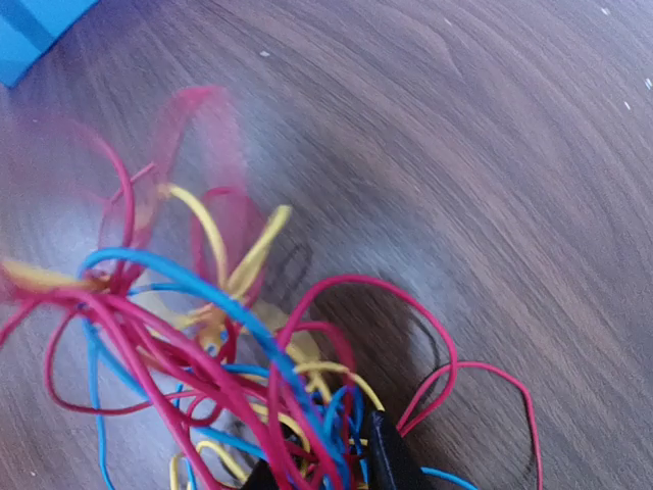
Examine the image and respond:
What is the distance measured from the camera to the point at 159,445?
110 mm

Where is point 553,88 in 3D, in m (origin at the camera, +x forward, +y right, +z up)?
(0.130, 0.105, 0.073)

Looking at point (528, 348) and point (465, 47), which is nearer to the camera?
point (528, 348)

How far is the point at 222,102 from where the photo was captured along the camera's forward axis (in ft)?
0.46

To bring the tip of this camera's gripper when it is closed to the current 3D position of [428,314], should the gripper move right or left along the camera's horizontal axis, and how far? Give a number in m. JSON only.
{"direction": "right", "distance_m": 0.031}

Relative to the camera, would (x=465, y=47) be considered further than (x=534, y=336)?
Yes

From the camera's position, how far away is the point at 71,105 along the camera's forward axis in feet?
0.51

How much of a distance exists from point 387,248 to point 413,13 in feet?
0.40

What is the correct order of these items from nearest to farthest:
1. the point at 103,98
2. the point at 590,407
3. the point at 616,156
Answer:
the point at 590,407, the point at 616,156, the point at 103,98

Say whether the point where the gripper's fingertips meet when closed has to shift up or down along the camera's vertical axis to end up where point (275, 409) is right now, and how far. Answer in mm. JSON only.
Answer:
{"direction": "up", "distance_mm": 19}

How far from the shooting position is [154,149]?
0.14 m

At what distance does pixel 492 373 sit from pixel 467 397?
0.040 feet

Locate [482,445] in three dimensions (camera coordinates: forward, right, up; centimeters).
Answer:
(10.0, 5.3, -7.2)

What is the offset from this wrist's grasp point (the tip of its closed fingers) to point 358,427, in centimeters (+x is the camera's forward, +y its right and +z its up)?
(0.3, 0.7, -0.1)

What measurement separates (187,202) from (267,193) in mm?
34

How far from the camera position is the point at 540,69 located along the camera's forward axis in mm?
132

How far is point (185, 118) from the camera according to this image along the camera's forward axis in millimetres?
141

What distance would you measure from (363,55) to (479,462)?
0.566 ft

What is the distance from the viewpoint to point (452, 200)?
0.12m

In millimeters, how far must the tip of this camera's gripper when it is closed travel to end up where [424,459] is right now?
39

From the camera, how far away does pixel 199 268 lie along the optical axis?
0.12 m

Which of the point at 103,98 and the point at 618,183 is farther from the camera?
the point at 103,98

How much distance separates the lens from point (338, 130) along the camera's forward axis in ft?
0.43

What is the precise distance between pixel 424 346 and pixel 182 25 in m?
0.20

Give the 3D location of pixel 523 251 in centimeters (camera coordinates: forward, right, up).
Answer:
(11.5, 7.1, -0.3)

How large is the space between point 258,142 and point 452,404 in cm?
12.3

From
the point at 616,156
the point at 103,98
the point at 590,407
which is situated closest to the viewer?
the point at 590,407
